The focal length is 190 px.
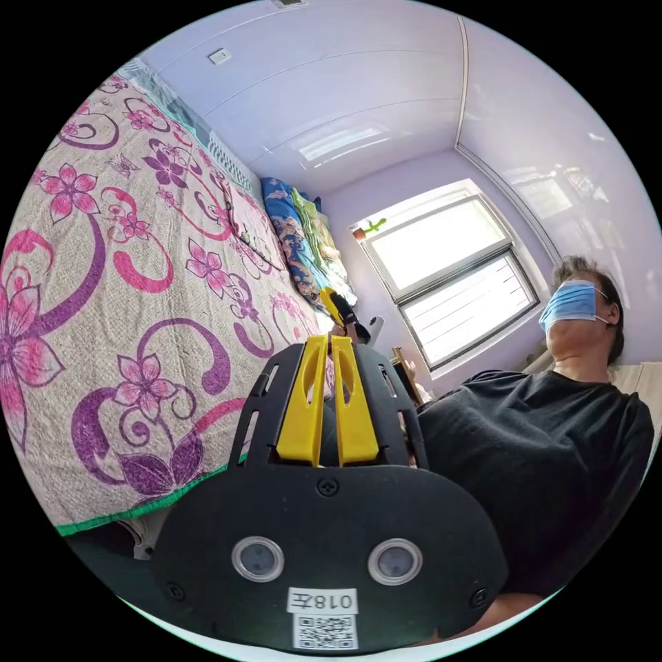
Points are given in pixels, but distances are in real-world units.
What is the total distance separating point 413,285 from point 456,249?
1.777 ft

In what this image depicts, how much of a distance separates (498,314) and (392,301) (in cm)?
105.6

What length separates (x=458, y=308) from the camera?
1528 millimetres

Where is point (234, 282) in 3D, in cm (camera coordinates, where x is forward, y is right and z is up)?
(39.5, -22.4, 12.2)

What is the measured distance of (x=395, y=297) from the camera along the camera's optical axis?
4.918 feet

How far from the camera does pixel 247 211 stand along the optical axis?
674 millimetres

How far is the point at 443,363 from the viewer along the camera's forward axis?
4.777ft

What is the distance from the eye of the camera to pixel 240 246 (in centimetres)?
49.2

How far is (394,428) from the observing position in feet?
0.222

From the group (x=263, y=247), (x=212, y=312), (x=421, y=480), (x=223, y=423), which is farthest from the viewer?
(x=263, y=247)

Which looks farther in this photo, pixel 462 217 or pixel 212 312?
pixel 462 217

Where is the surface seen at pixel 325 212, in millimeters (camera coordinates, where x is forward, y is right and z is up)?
(1603, -78, 1159)

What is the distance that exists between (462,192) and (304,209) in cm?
168.2

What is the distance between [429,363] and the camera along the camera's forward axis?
150.9 centimetres

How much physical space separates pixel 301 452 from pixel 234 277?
443 millimetres

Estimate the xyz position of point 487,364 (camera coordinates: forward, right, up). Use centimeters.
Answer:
(119.1, 116.9, -21.1)

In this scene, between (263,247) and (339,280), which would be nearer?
(263,247)

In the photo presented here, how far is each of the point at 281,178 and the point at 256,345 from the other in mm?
1613

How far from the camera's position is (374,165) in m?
1.432

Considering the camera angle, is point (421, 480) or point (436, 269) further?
point (436, 269)

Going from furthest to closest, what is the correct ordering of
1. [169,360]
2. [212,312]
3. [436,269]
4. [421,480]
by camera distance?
[436,269]
[212,312]
[169,360]
[421,480]

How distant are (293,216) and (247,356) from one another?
1.034 metres

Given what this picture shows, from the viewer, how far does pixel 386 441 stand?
6.3 centimetres
